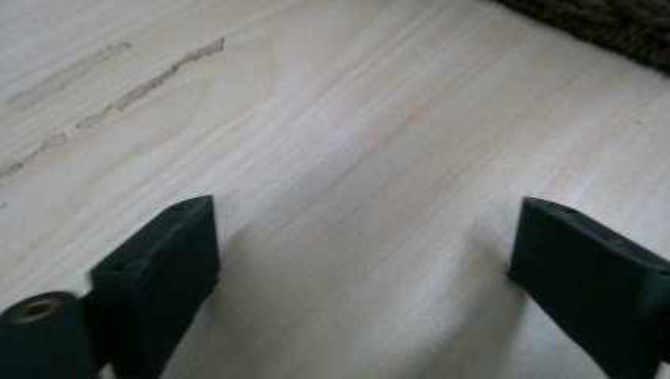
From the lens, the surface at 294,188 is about 11.2 centimeters away.
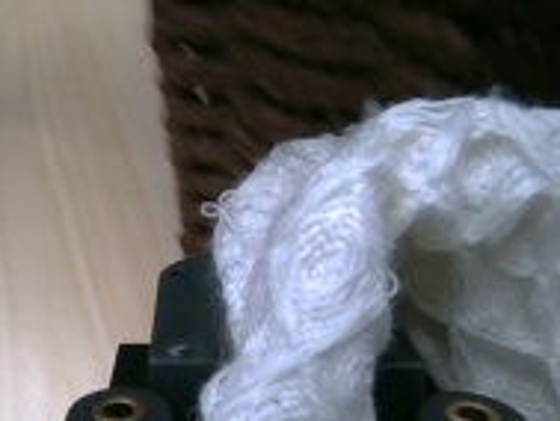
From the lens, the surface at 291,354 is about 6.5 centimeters away.
